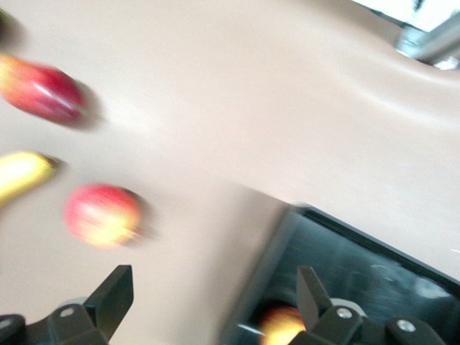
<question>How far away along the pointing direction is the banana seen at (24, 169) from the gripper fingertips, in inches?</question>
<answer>~7.8 in.</answer>
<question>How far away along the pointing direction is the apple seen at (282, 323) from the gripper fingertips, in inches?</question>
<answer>~6.7 in.</answer>
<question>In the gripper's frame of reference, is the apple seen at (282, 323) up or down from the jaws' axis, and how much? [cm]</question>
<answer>13.9 cm down.</answer>
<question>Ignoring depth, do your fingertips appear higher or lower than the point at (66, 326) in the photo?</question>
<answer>Higher.</answer>
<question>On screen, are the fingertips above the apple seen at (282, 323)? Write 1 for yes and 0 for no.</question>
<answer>1.</answer>
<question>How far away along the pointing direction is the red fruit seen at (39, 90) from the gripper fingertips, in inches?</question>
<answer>~7.1 in.</answer>
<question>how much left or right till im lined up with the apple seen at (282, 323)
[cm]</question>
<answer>7.2 cm right.</answer>
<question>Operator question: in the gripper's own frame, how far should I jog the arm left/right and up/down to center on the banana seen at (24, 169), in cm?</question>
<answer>25.8 cm left, 5.3 cm up.</answer>
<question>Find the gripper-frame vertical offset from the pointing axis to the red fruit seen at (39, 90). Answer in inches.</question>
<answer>5.9 in up.</answer>
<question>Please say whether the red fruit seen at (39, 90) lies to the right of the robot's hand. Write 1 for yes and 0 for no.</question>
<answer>0</answer>
